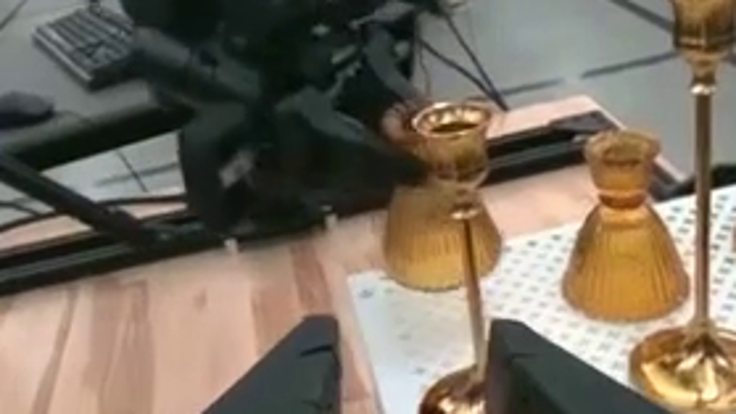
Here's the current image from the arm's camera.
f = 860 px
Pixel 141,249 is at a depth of 90cm.
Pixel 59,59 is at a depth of 141cm.
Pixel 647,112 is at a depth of 309cm.
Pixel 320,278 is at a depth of 82cm.
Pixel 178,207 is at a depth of 100cm.
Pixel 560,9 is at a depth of 426cm.
